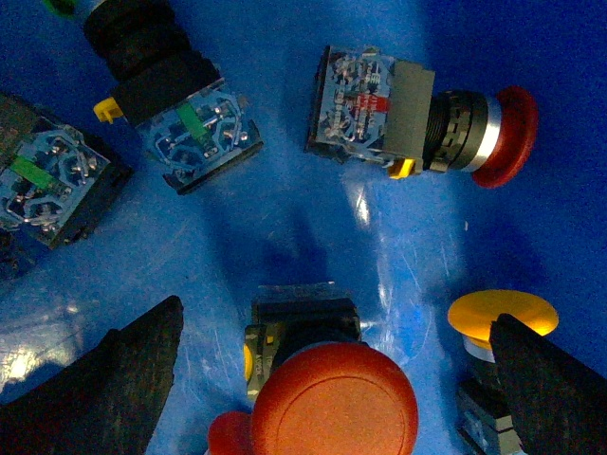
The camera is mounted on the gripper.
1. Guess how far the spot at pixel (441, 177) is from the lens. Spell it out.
One hundred sixty-one millimetres
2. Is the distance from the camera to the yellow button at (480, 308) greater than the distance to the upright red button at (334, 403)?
Yes
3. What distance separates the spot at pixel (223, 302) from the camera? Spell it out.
One hundred fifty-one millimetres
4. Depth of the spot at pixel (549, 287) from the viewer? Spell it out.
One hundred forty-three millimetres
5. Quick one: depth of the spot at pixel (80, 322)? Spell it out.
One hundred forty-four millimetres
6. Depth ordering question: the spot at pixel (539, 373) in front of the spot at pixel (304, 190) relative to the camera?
Yes
